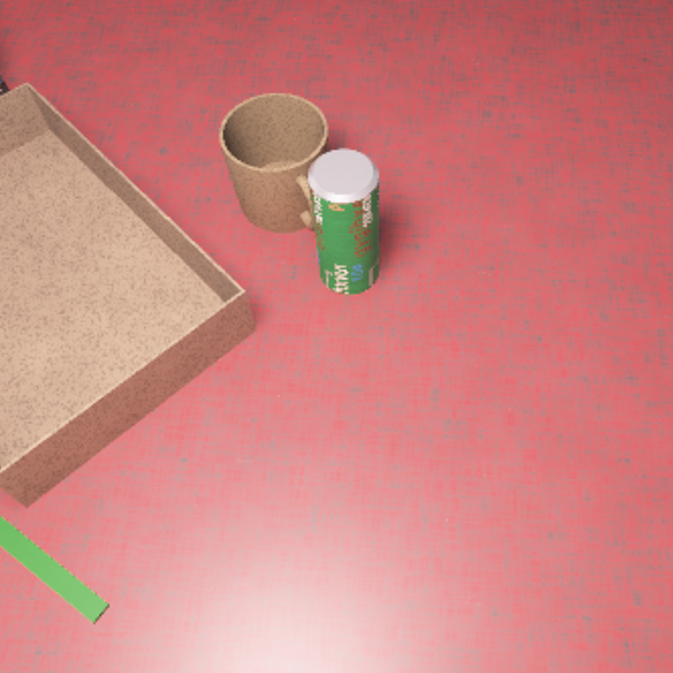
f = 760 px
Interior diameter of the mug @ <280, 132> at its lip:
8.6cm
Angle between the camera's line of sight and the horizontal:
61 deg
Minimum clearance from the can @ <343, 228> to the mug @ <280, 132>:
0.5cm
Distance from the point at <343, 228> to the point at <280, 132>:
17.6cm
